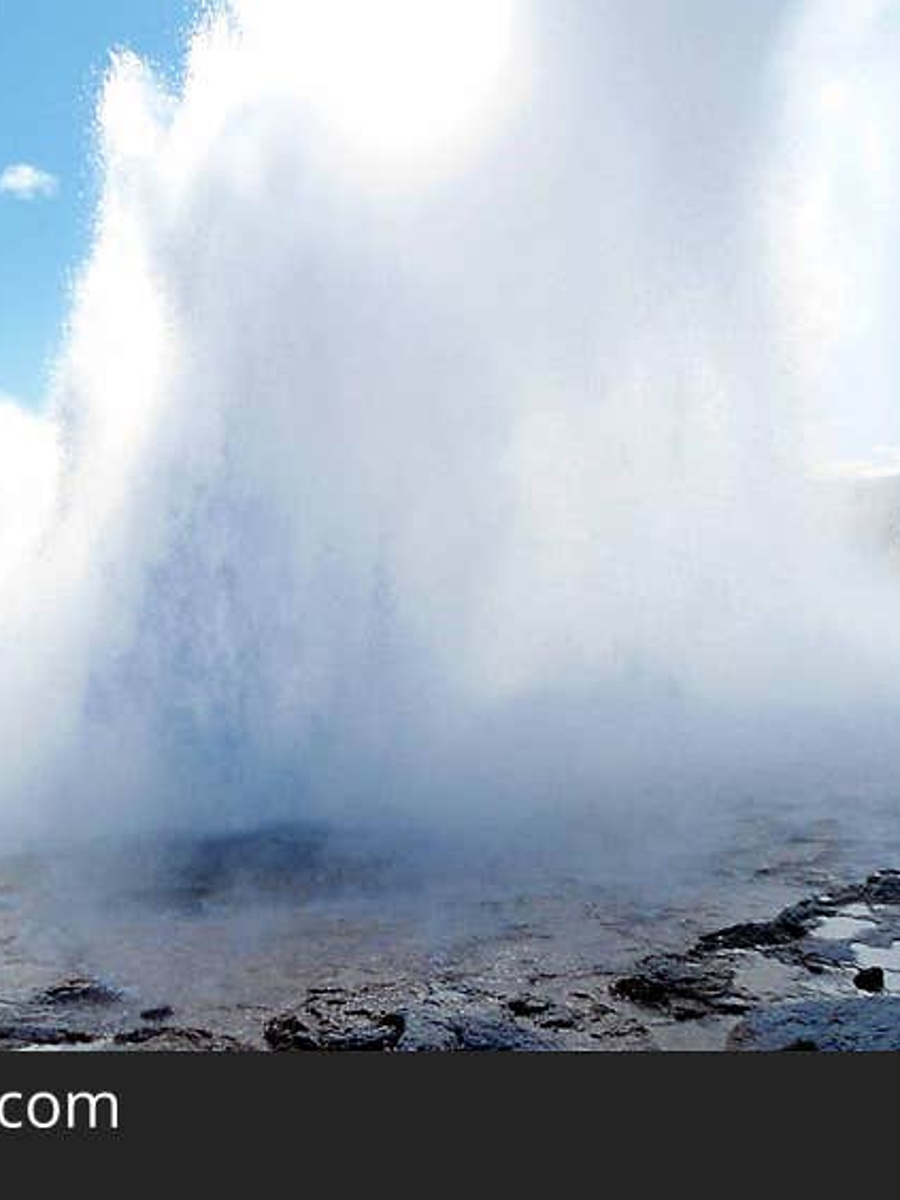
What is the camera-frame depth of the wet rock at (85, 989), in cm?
629.7
